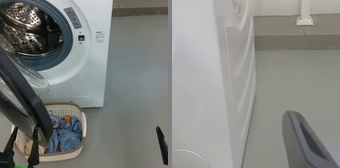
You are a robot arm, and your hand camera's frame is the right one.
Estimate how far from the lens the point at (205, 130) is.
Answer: That's 54.3 centimetres.
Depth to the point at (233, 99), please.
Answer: 55.8 centimetres or so.
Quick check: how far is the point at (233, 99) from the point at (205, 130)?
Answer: 7.9 centimetres or so.
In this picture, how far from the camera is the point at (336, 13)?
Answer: I'd estimate 135.7 centimetres.
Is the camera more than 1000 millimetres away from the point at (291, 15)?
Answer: yes
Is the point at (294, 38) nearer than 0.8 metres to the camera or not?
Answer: no
